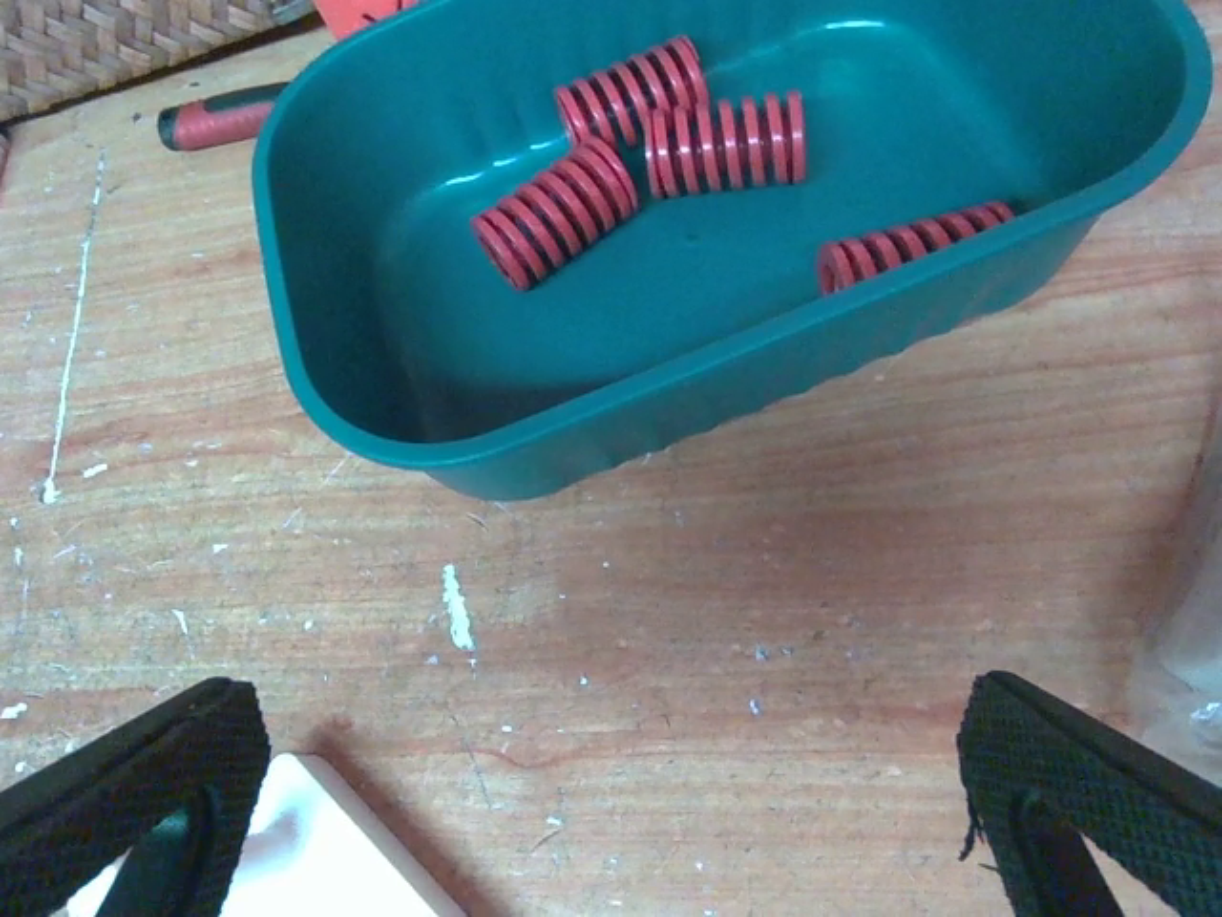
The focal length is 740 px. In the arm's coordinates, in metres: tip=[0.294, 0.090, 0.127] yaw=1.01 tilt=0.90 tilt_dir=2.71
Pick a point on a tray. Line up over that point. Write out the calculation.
Tray: pixel (1051, 106)
Spot straight below the gripper: (689, 750)
Gap right in the image ≈ 0.122 m
Gap up in the image ≈ 0.182 m
Image right, in the arm's axes = (cos(yaw), sin(yaw)) = (cos(1.01), sin(1.01)) = (0.532, 0.847)
Image up, in the arm's axes = (-sin(yaw), cos(yaw)) = (-0.847, 0.532)
Move = gap right * image right + gap up * image up = 0.122 * (0.532, 0.847) + 0.182 * (-0.847, 0.532) = (-0.089, 0.200) m
Goal = tip + move = (0.294, 0.090) + (-0.089, 0.200) = (0.205, 0.290) m
Length of the move = sqrt((-0.089)^2 + 0.200^2) = 0.219 m
Lined up before moving (within 0.02 m)? 0.219 >= 0.02, so no
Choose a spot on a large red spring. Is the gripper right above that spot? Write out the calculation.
Large red spring: pixel (608, 106)
Spot straight below the gripper: (689, 750)
Gap right in the image ≈ -0.017 m
Gap up in the image ≈ 0.209 m
Image right, in the arm's axes = (cos(yaw), sin(yaw)) = (cos(1.01), sin(1.01)) = (0.532, 0.847)
Image up, in the arm's axes = (-sin(yaw), cos(yaw)) = (-0.847, 0.532)
Move = gap right * image right + gap up * image up = -0.017 * (0.532, 0.847) + 0.209 * (-0.847, 0.532) = (-0.186, 0.097) m
Goal = tip + move = (0.294, 0.090) + (-0.186, 0.097) = (0.108, 0.187) m
Length of the move = sqrt((-0.186)^2 + 0.097^2) = 0.210 m
Lined up (within 0.02 m)? 0.210 >= 0.02, so no
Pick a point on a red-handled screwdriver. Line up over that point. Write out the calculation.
Red-handled screwdriver: pixel (222, 119)
Spot straight below the gripper: (689, 750)
Gap right in the image ≈ -0.187 m
Gap up in the image ≈ 0.252 m
Image right, in the arm's axes = (cos(yaw), sin(yaw)) = (cos(1.01), sin(1.01)) = (0.532, 0.847)
Image up, in the arm's axes = (-sin(yaw), cos(yaw)) = (-0.847, 0.532)
Move = gap right * image right + gap up * image up = -0.187 * (0.532, 0.847) + 0.252 * (-0.847, 0.532) = (-0.313, -0.024) m
Goal = tip + move = (0.294, 0.090) + (-0.313, -0.024) = (-0.019, 0.066) m
Length of the move = sqrt((-0.313)^2 + (-0.024)^2) = 0.314 m
Lined up before moving (within 0.02 m)? 0.314 >= 0.02, so no
